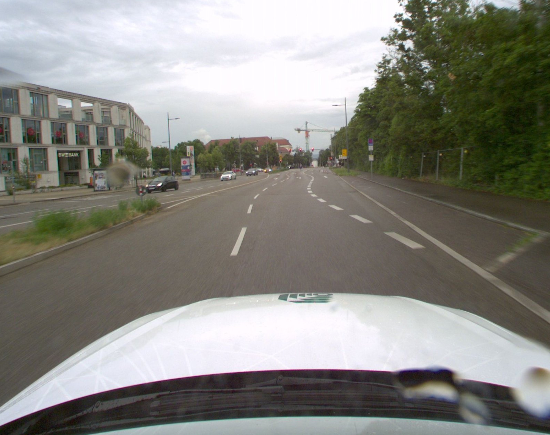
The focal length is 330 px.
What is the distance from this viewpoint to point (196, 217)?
1138 cm

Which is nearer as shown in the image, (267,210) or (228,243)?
(228,243)

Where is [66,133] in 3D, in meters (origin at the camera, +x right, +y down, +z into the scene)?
(-32.69, -13.32, 54.21)

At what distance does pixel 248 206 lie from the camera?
1380 cm

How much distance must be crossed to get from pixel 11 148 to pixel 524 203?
58.2 meters

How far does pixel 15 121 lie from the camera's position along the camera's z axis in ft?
153

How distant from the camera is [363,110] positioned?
139 feet

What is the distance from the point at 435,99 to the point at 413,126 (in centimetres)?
244

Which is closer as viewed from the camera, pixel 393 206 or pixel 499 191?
pixel 393 206

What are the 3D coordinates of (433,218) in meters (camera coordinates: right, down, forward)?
(4.26, 0.03, 8.66)

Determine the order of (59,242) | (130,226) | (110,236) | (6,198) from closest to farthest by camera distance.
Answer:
(59,242) < (110,236) < (130,226) < (6,198)

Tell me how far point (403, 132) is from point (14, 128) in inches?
1988

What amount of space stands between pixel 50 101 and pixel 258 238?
5755 cm

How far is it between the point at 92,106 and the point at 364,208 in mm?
71717

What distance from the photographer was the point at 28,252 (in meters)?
6.56

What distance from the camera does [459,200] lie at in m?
11.2

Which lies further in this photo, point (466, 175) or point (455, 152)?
point (455, 152)

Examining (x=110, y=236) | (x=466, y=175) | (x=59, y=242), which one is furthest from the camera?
(x=466, y=175)

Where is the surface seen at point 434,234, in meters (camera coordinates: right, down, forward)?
(3.39, 0.34, 6.94)

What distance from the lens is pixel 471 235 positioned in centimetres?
655

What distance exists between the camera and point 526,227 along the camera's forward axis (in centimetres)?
651

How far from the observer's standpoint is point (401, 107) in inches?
904

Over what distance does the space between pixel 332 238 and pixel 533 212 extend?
17.7 ft
